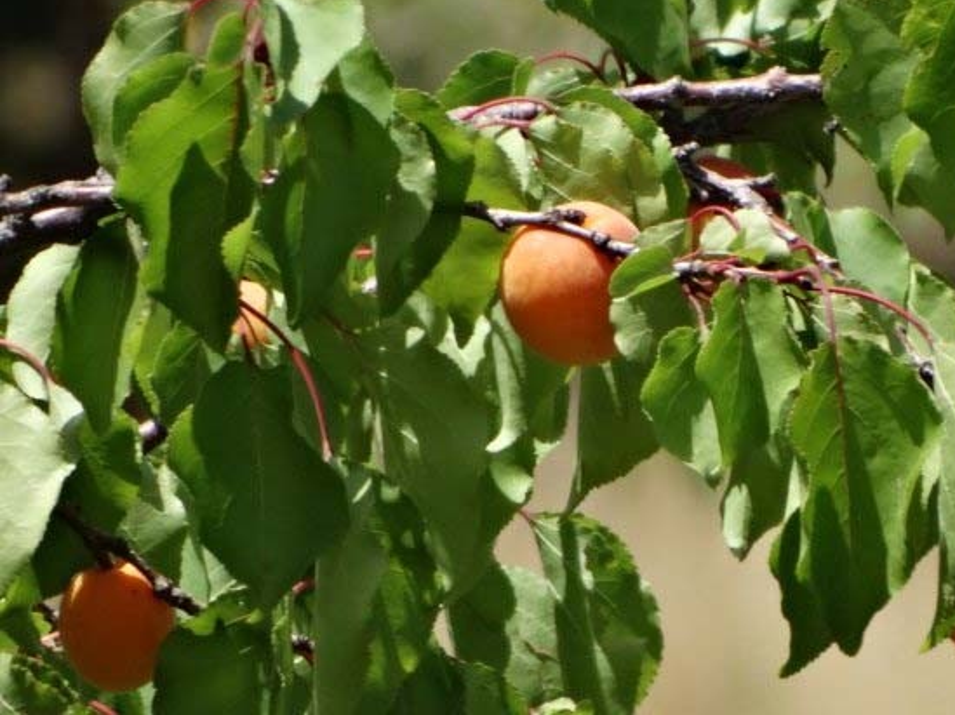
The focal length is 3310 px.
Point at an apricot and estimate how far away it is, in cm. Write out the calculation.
Location: (564, 287)
Edges: (554, 360), (576, 202)
Span in pixels = sqrt((576 - 554)^2 + (360 - 202)^2) = 160 px
Real span: about 4.2 cm
Depth = focal length * real span / span in pixels = 3310 * 4.2 / 160 = 86.9 cm
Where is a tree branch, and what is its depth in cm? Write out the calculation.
Location: (127, 554)
Edges: (54, 507), (199, 613)
Span in pixels = sqrt((199 - 54)^2 + (613 - 507)^2) = 180 px
Real span: about 5.2 cm
Depth = focal length * real span / span in pixels = 3310 * 5.2 / 180 = 95.6 cm
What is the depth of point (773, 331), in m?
0.83
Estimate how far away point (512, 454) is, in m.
0.95
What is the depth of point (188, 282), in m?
0.82
